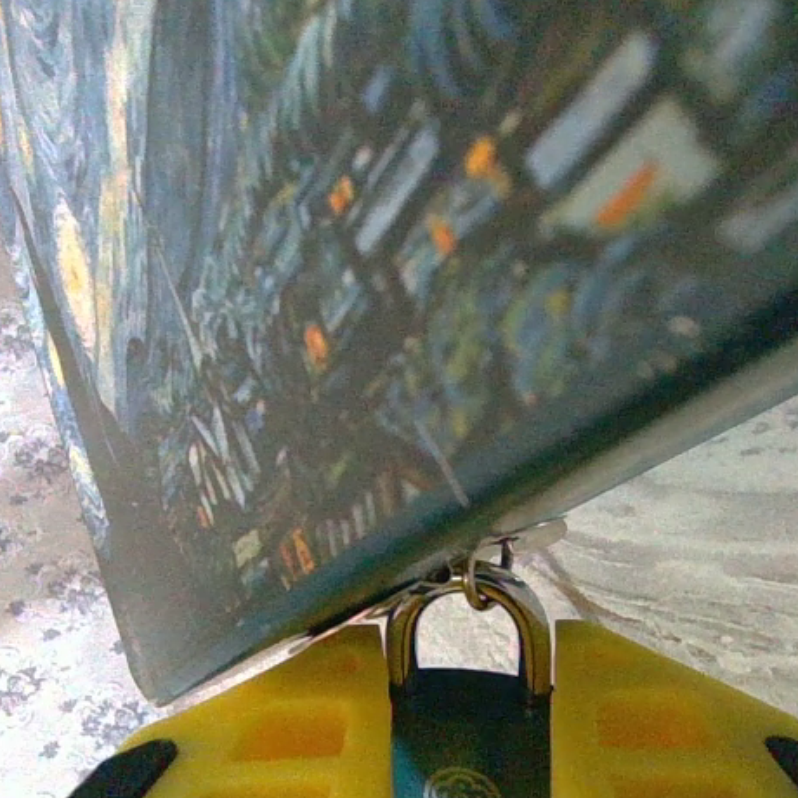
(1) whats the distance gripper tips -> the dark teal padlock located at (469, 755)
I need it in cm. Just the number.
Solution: 1.3
